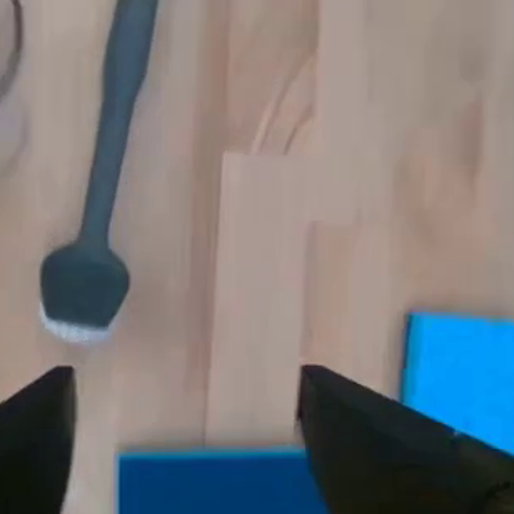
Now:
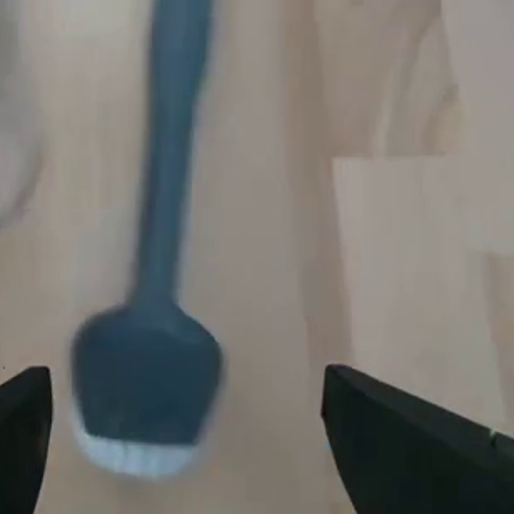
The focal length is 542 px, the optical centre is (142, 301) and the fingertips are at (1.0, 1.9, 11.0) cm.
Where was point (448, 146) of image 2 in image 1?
[301, 150]
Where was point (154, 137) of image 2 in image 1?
[104, 125]
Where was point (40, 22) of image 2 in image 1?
[30, 30]
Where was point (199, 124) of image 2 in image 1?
[136, 117]
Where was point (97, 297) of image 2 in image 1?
[58, 227]
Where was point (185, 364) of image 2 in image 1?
[108, 284]
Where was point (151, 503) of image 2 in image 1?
[81, 357]
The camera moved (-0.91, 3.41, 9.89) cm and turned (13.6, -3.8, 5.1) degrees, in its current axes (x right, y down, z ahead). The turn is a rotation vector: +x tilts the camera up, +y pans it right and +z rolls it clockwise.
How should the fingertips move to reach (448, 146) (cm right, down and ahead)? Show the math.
Match in image 1: (301, 150)
Lens distortion: small
Corrected for the turn = (301, 150) rotated by (-13.6, 3.8, -5.1) degrees = (326, 266)
Parallax in x = 326 − 448 = -122 px
Pixels from centre = 326 − 142 = 184 px
Depth = (focal length × move right − pixels from centre × move ahead) ÷ parallax = (542 × (-0.91) − 184 × 9.89) ÷ (-122) = (-493.22 − 1819.76) ÷ (-122) = -2312.98 ÷ (-122) = 19.0 cm
Right of the camera ≈ 10.9 cm
Down from the camera ≈ -5.5 cm
From the fingertips = (right, down, depth) − fingertips = (10.9, -5.5, 19.0) − (1.0, 1.9, 11.0) = (9.9, -7.4, 8.0) cm
Between the fingers? no
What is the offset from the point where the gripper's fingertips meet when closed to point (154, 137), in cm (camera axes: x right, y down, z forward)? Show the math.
Match in image 1: (104, 125)
Lens distortion: small
Corrected for the turn = (104, 125) rotated by (-13.6, 3.8, -5.1) degrees = (132, 262)
Parallax in y = 262 − 137 = 125 px
Pixels from centre = 262 − 301 = -39 px
Depth = (focal length × move down − pixels from centre × move ahead) ÷ parallax = (542 × 3.41 − (-39) × 9.89) ÷ 125 = (1848.22 − (-385.71)) ÷ 125 = 2233.93 ÷ 125 = 17.9 cm
Right of the camera = (x − centre x) × depth ÷ focal length = (154 − 142) × 17.9 ÷ 542 = 0.4 cm
Down from the camera = (y − centre y) × depth ÷ focal length = (137 − 301) × 17.9 ÷ 542 = -5.4 cm
From the fingertips = (right, down, depth) − fingertips = (0.4, -5.4, 17.9) − (1.0, 1.9, 11.0) = (-0.6, -7.3, 6.9) cm
Between the fingers? no
